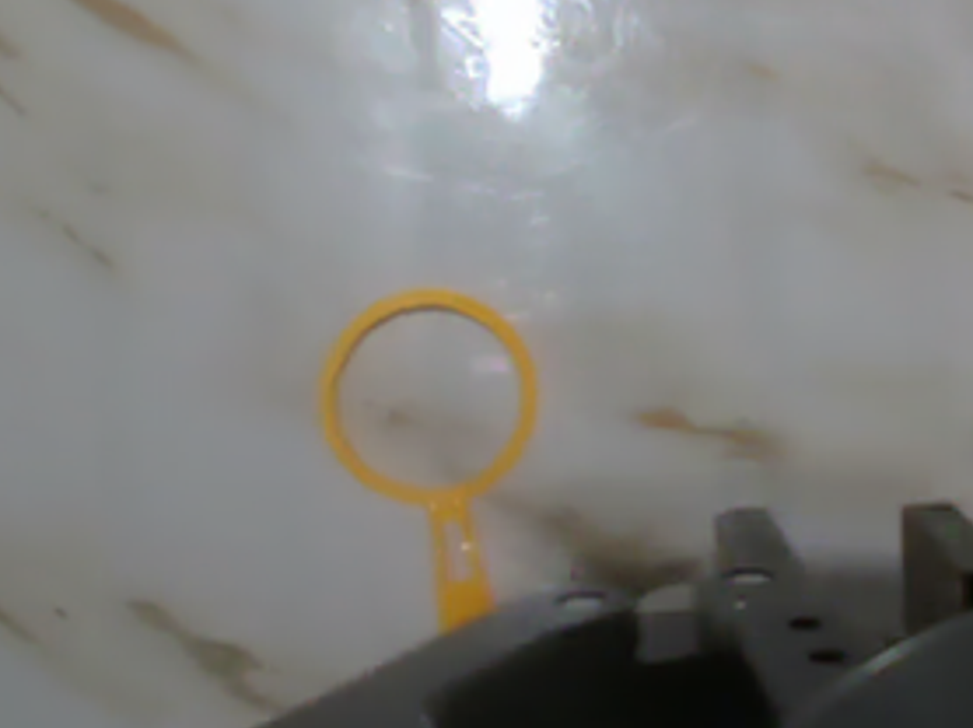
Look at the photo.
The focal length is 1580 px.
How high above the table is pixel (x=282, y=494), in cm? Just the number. 0.0
